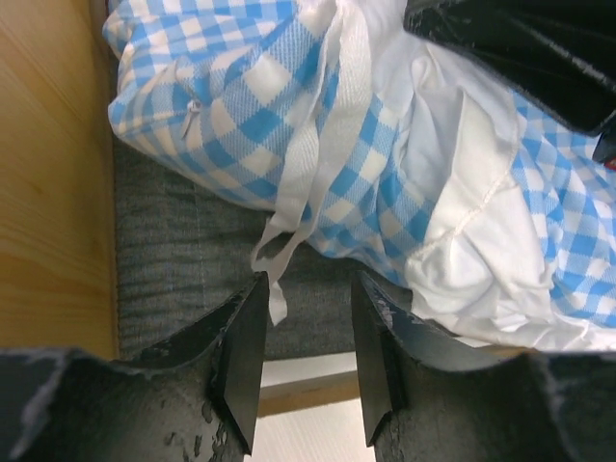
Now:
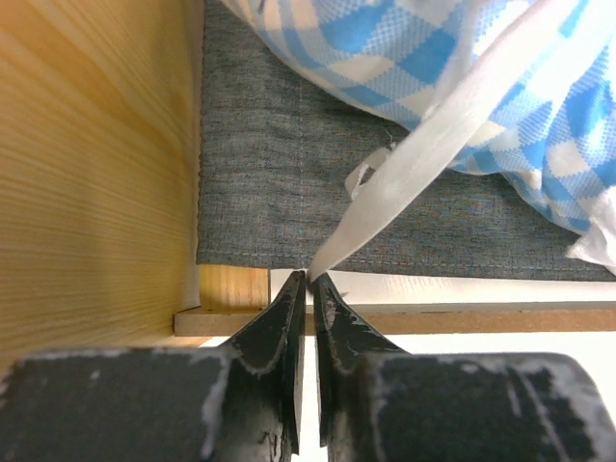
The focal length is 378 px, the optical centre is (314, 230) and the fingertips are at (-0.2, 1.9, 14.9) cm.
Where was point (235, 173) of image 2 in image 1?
[148, 297]
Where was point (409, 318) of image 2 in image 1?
[293, 398]
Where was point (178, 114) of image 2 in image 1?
[96, 261]
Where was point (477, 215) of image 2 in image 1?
[345, 302]
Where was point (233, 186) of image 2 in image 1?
[147, 308]
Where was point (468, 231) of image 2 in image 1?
[338, 316]
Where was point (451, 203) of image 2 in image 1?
[324, 295]
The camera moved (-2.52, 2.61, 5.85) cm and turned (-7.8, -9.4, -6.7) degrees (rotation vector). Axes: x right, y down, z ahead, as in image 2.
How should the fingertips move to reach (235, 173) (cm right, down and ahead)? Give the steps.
In image 1: (148, 297)
Lens distortion: small
Corrected for the turn = (148, 297) rotated by (7.8, 9.4, 6.7) degrees = (216, 228)
Parallax in y = 228 - 173 = 55 px
Pixels from centre = 228 - 230 = -2 px
Depth = (focal length × move down - pixels from centre × move ahead) / parallax = (378 × 2.61 - (-2) × 5.85) / 55 = (986.58 - (-11.7)) / 55 = 998.28 / 55 = 18.2 cm
Right of the camera = (x - centre x) × depth / focal length = (235 - 314) × 18.2 / 378 = -3.8 cm
Down from the camera = (y - centre y) × depth / focal length = (173 - 230) × 18.2 / 378 = -2.7 cm
Offset = (right, down, depth) - fingertips = (-3.8, -2.7, 18.2) - (-0.2, 1.9, 14.9) = (-3.6, -4.6, 3.3) cm
If I closed now, would that point be between the fingertips? no
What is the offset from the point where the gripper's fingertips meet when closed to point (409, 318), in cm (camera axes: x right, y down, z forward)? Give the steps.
In image 1: (293, 398)
Lens distortion: small
Corrected for the turn = (293, 398) rotated by (7.8, 9.4, 6.7) degrees = (339, 340)
Parallax in x = 339 - 409 = -70 px
Pixels from centre = 339 - 314 = 25 px
Depth = (focal length × move right - pixels from centre × move ahead) / parallax = (378 × (-2.52) - 25 × 5.85) / (-70) = (-952.56 - 146.25) / (-70) = -1098.81 / (-70) = 15.7 cm
Right of the camera = (x - centre x) × depth / focal length = (409 - 314) × 15.7 / 378 = 3.9 cm
Down from the camera = (y - centre y) × depth / focal length = (318 - 230) × 15.7 / 378 = 3.7 cm
Offset = (right, down, depth) - fingertips = (3.9, 3.7, 15.7) - (-0.2, 1.9, 14.9) = (4.1, 1.8, 0.8) cm
If I closed now, would that point be between the fingertips? maybe
